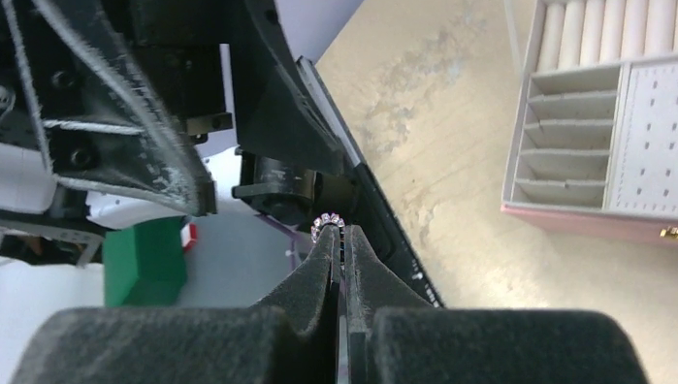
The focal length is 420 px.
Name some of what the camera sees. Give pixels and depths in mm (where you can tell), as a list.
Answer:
- stone-set ring (329, 220)
- open box (607, 219): 245 mm
- tabletop (471, 125): 427 mm

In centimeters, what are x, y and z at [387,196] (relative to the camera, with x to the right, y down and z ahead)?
(5.6, 0.5, 48.9)

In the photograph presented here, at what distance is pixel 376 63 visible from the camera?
56.1cm

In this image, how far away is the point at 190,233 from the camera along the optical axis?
0.806 meters

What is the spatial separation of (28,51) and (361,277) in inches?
5.77

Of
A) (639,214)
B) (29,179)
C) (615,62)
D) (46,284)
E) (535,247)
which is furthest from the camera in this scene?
(46,284)

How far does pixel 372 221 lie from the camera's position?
48.5cm

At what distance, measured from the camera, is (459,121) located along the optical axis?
0.441m

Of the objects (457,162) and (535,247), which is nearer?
(535,247)

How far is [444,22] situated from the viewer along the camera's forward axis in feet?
1.607

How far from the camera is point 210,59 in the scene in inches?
8.43

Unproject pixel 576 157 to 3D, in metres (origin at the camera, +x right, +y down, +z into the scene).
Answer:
(0.155, -0.022, 0.270)

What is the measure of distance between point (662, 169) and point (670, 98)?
44mm

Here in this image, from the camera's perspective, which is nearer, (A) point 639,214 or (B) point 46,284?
(A) point 639,214

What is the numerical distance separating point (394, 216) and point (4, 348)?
2422mm

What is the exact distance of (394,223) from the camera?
0.468 meters

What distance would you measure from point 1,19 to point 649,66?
361mm

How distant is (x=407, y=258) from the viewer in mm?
442
